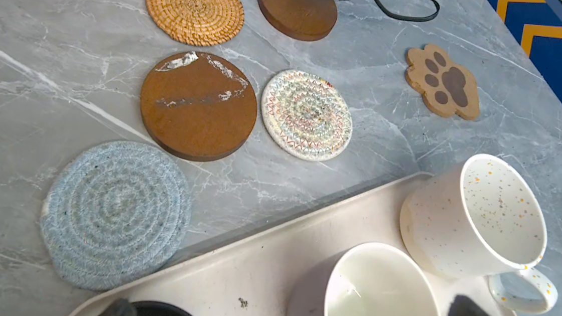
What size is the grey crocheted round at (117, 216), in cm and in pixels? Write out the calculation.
True size ≈ 10.4 cm
Opposite edges: (88, 149), (142, 275)
Apparent size = √((142 − 88)² + (275 − 149)²) = 137 px
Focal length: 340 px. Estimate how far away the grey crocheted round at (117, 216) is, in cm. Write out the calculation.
Depth = focal length × true size / apparent size = 340 × 10.4 / 137 = 25.8 cm
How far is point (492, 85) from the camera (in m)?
0.530
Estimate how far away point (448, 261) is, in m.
0.293
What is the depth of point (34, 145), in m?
0.267
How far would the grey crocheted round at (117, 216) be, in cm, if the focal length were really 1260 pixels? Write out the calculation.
Depth = focal length × true size / apparent size = 1260 × 10.4 / 137 = 95.6 cm
